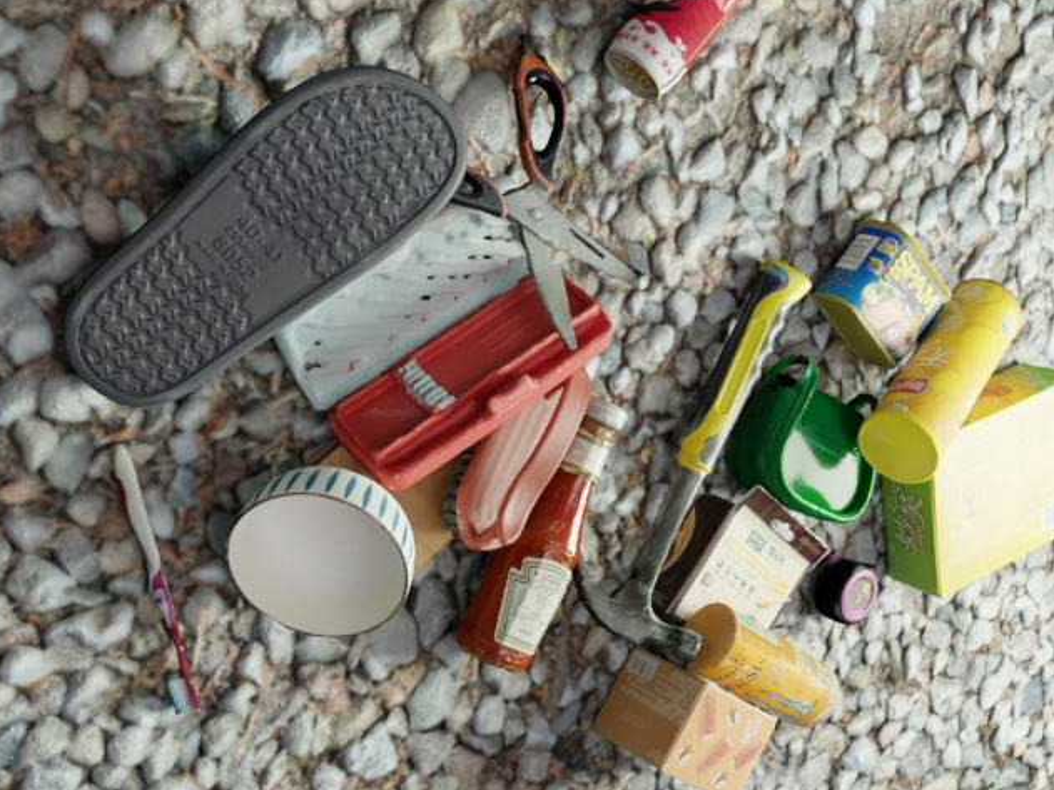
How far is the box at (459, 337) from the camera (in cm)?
102.5
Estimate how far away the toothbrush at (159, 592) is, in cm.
95.5
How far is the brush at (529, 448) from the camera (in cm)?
106.1
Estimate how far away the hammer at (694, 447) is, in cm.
118.9
